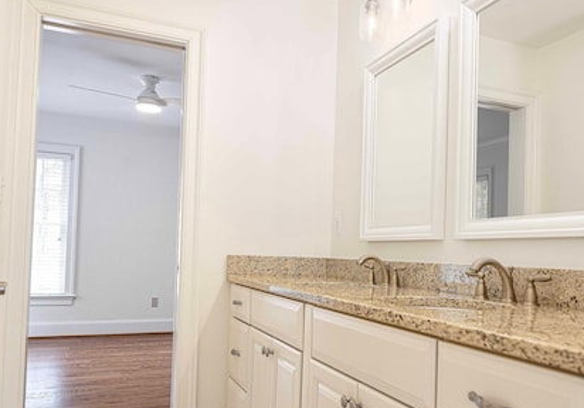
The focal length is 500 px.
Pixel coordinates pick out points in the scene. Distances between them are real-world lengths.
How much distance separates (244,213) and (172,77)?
2190mm

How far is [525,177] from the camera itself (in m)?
1.48

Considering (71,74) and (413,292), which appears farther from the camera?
(71,74)

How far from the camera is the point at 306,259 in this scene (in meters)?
2.64

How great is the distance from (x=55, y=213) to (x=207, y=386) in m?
3.85

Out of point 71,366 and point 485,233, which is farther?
point 71,366

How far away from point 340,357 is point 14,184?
5.48ft

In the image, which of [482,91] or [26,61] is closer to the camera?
[482,91]

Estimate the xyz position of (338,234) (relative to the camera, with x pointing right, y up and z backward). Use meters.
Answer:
(0.25, -0.16, -2.63)

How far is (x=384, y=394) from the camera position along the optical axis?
42.6 inches

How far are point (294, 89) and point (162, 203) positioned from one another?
11.8 feet

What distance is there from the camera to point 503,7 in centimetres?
161

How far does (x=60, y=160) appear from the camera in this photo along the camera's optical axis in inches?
223

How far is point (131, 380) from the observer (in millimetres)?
3796

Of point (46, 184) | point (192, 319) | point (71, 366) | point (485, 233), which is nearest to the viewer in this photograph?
point (485, 233)

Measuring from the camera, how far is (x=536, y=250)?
1.37 meters

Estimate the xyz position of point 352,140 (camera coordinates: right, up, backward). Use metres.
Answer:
(0.31, 0.32, -2.57)

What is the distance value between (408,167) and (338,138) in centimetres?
73

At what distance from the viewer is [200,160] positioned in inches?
99.1

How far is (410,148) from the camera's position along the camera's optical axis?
2064 millimetres

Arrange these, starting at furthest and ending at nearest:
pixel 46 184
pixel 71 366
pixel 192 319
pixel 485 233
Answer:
pixel 46 184, pixel 71 366, pixel 192 319, pixel 485 233

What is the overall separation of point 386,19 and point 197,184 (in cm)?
115

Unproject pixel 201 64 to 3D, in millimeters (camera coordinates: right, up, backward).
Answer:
(-428, 673, -2575)
